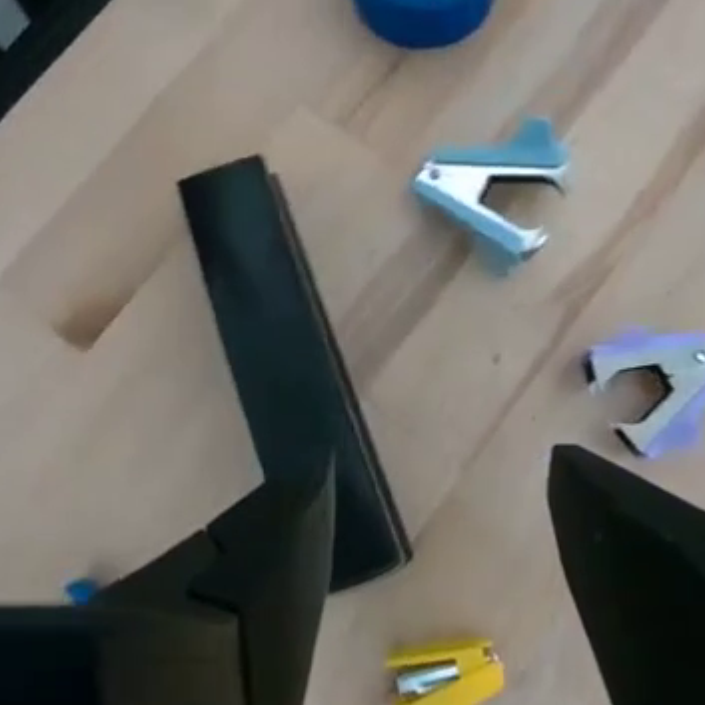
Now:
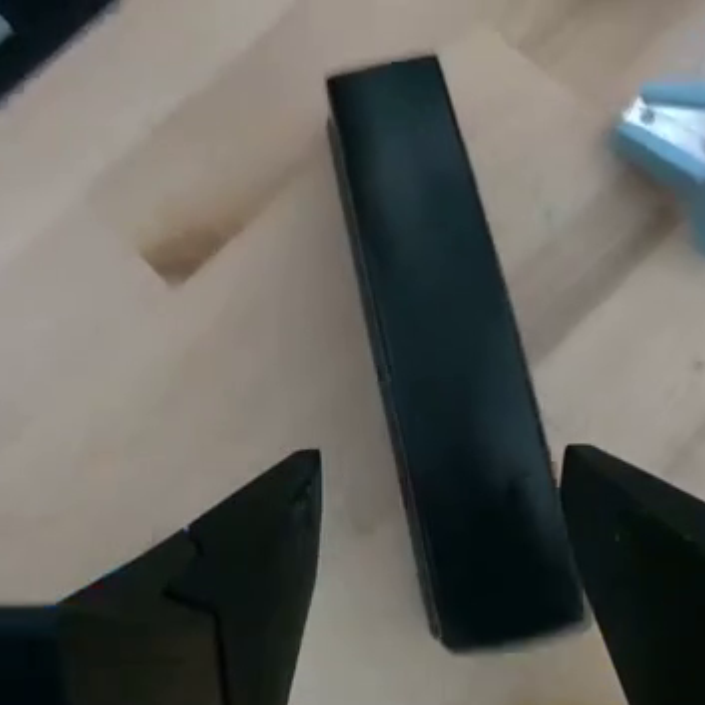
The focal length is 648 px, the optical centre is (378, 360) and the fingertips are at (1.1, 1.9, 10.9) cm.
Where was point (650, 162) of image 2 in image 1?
[439, 210]
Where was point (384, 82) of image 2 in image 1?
[219, 185]
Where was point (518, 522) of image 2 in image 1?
[349, 498]
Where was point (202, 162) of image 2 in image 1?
[92, 246]
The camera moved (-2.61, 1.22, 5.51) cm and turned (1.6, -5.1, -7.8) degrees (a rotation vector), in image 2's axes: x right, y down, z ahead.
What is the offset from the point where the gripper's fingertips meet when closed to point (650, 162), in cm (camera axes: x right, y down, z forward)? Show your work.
In image 1: (439, 210)
Lens distortion: small
Corrected for the turn = (439, 210) rotated by (-1.6, 5.1, 7.8) degrees = (516, 241)
Disparity in x = 516 - 650 = -134 px
Pixels from centre = 516 - 378 = 138 px
Depth = (focal length * move right - pixels from centre * move ahead) / disparity = (648 * (-2.61) - 138 * 5.51) / (-134) = (-1691.28 - 760.38) / (-134) = -2451.66 / (-134) = 18.3 cm
Right of the camera = (x - centre x) * depth / focal length = (650 - 378) * 18.3 / 648 = 7.7 cm
Down from the camera = (y - centre y) * depth / focal length = (162 - 360) * 18.3 / 648 = -5.6 cm
From the fingertips = (right, down, depth) - fingertips = (7.7, -5.6, 18.3) - (1.1, 1.9, 10.9) = (6.6, -7.5, 7.4) cm
Between the fingers? no
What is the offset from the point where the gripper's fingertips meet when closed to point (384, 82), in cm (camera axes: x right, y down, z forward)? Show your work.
In image 1: (219, 185)
Lens distortion: small
Corrected for the turn = (219, 185) rotated by (-1.6, 5.1, 7.8) degrees = (303, 191)
Disparity in y = 191 - 82 = 109 px
Pixels from centre = 191 - 360 = -169 px
Depth = (focal length * move down - pixels from centre * move ahead) / disparity = (648 * 1.22 - (-169) * 5.51) / 109 = (790.56 - (-931.19)) / 109 = 1721.75 / 109 = 15.8 cm
Right of the camera = (x - centre x) * depth / focal length = (384 - 378) * 15.8 / 648 = 0.1 cm
Down from the camera = (y - centre y) * depth / focal length = (82 - 360) * 15.8 / 648 = -6.8 cm
From the fingertips = (right, down, depth) - fingertips = (0.1, -6.8, 15.8) - (1.1, 1.9, 10.9) = (-1.0, -8.7, 4.9) cm
Between the fingers? no
